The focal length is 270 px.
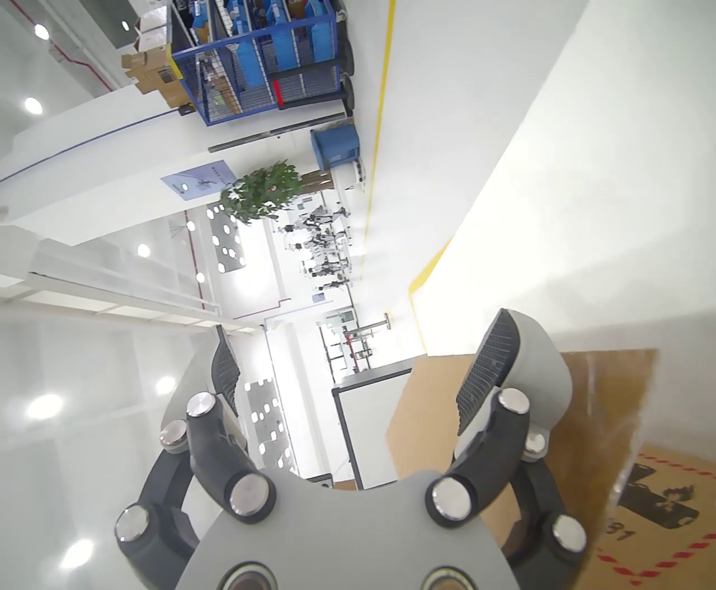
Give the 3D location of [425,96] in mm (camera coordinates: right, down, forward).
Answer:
(435, -1204, 1541)

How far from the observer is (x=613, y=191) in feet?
0.487

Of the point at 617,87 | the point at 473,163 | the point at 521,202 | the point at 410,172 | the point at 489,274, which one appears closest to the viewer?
the point at 617,87

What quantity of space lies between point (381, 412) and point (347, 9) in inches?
138.97

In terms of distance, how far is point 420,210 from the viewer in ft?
6.877

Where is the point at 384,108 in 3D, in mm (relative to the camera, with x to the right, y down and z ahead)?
(277, -1661, 2274)

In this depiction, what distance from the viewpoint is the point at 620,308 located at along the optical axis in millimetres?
165

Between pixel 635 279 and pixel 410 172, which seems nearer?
pixel 635 279

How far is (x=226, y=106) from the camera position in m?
2.704

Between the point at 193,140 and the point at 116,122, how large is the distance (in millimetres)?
825

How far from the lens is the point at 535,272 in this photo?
9.32 inches

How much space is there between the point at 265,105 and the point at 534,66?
2.769 m

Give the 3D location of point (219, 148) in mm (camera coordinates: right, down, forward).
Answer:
(-1411, -1609, 2803)

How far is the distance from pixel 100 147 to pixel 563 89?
3998 mm

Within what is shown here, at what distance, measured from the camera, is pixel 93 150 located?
264.1 centimetres

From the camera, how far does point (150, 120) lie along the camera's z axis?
2.705 m

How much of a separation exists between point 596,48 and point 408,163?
7.188ft

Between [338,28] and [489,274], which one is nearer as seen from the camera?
[489,274]

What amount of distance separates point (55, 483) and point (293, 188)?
168.50 inches

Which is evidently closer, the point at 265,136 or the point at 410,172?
the point at 410,172

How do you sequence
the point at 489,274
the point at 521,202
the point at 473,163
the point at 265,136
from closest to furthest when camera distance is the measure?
the point at 521,202
the point at 489,274
the point at 473,163
the point at 265,136

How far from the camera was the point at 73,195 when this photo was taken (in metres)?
2.613

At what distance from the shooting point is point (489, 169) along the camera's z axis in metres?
1.183
